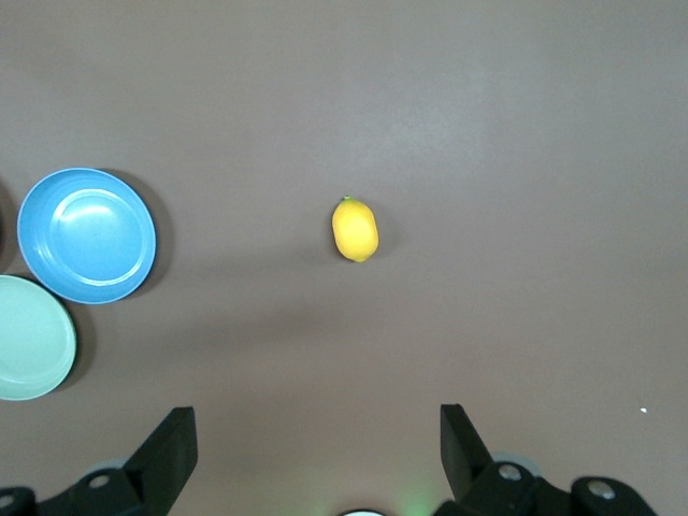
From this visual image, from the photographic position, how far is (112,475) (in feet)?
0.349

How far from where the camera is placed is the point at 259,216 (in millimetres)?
615

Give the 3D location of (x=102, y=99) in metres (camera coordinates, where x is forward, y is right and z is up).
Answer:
(0.590, -0.349, 0.229)

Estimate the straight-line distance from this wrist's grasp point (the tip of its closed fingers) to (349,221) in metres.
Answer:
0.407

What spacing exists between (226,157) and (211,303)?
0.729 ft

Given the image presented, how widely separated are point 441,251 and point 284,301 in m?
0.249

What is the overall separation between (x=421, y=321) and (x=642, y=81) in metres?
0.457

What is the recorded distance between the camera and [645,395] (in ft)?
2.145

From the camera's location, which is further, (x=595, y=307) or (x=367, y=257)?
(x=595, y=307)

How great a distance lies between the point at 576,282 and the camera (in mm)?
623

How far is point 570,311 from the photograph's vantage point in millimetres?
631

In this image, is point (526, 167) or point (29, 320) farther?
point (29, 320)

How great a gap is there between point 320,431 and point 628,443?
50.0 cm

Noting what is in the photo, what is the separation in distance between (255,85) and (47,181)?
32.9 cm

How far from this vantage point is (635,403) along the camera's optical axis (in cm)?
65.7

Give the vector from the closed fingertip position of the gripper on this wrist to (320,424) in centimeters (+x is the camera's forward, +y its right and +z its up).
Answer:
(51.0, -3.1, -20.7)

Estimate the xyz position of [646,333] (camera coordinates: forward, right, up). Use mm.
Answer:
(635, 463, -114)

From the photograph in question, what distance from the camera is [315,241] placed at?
2.037ft

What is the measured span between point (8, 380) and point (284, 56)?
0.661 m

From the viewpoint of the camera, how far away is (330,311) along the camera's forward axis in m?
0.640

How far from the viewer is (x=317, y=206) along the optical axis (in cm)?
61.1

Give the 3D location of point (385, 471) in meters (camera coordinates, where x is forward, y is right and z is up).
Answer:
(0.686, 0.064, -0.351)

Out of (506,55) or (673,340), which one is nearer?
(506,55)

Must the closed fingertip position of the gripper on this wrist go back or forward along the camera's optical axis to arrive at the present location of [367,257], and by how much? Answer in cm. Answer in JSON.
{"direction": "forward", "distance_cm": 42.0}

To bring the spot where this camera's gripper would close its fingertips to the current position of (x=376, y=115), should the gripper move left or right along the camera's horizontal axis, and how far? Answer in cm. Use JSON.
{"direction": "right", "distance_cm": 5.3}
